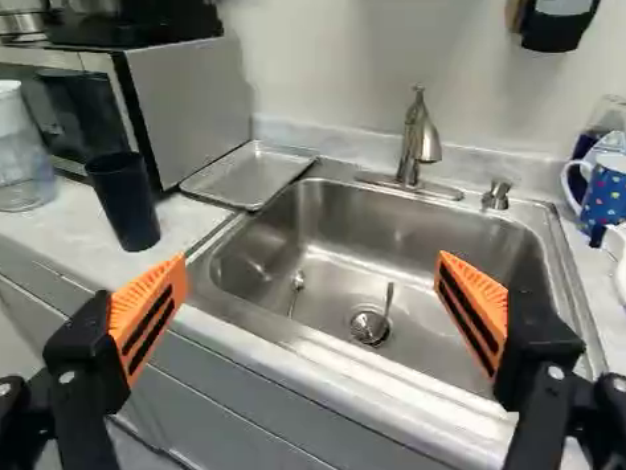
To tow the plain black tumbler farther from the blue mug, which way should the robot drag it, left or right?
Left
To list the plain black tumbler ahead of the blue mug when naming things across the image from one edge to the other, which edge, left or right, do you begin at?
Left
